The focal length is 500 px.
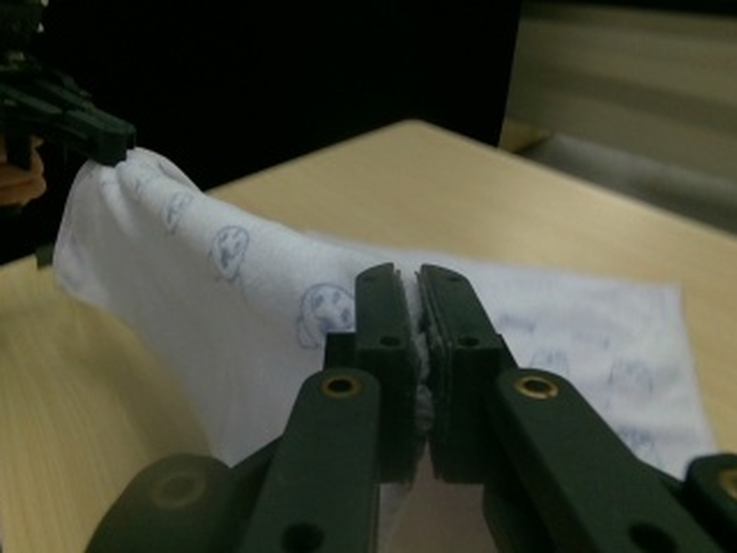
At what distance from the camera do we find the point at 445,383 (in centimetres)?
7.9

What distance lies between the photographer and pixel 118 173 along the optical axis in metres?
0.278

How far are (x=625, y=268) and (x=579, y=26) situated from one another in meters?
1.275

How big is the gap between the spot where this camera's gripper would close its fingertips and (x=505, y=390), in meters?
0.046

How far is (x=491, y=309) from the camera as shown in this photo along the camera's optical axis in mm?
405

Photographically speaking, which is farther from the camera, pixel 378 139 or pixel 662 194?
pixel 662 194

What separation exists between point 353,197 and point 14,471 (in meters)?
0.402

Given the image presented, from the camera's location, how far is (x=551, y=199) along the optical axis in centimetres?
54.5

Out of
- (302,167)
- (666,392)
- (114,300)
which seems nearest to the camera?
(114,300)

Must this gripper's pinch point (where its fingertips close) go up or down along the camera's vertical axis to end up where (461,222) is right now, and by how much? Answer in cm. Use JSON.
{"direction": "up", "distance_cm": 6.3}

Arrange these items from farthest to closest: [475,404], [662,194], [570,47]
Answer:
[662,194] > [570,47] > [475,404]

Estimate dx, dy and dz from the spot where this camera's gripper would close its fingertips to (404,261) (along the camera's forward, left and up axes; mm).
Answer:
(362, -26, 21)

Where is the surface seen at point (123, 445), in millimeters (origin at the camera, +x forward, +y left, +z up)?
(332, 164, -114)

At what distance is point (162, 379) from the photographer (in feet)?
1.237

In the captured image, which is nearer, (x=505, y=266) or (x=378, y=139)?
(x=505, y=266)

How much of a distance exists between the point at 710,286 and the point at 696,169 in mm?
1172

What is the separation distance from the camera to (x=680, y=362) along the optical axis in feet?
1.154

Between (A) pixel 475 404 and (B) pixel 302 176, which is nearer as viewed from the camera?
(A) pixel 475 404

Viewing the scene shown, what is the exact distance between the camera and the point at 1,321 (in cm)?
44.8

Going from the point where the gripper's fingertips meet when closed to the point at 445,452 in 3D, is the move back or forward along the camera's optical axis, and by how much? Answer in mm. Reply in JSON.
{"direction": "back", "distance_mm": 33}

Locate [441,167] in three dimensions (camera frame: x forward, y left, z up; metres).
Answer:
(0.630, -0.091, 0.137)

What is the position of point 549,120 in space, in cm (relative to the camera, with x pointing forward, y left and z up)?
(163.5, -59.0, 50.8)

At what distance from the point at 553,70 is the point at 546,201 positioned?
1.210 meters

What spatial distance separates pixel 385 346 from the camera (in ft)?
0.254

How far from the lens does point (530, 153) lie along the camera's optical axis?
6.881ft

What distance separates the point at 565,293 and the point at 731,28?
118.7cm
